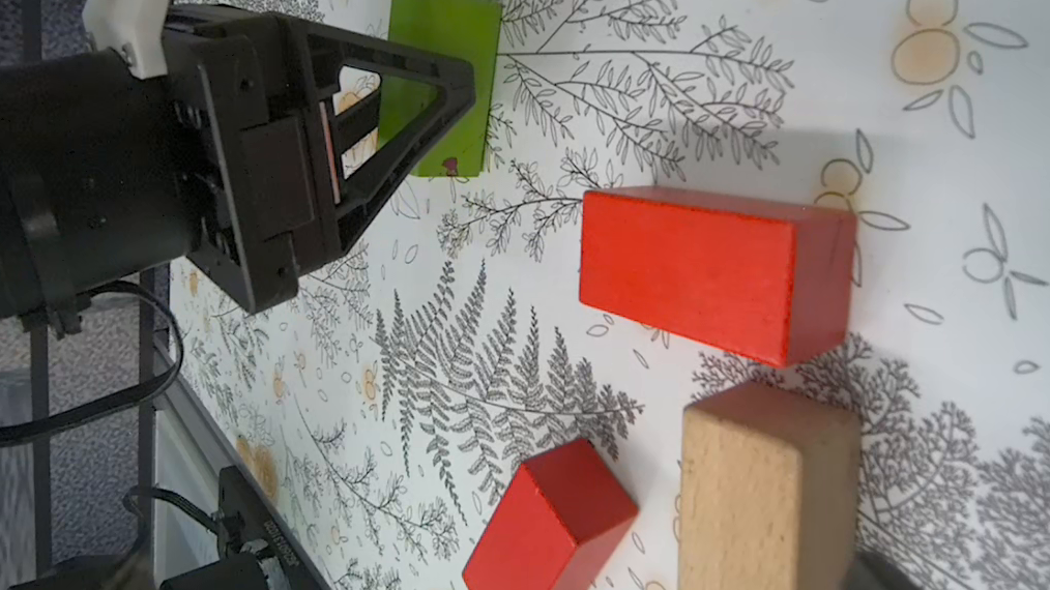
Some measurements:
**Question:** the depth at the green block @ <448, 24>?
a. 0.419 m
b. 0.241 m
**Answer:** b

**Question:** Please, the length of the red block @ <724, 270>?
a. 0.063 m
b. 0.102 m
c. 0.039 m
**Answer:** a

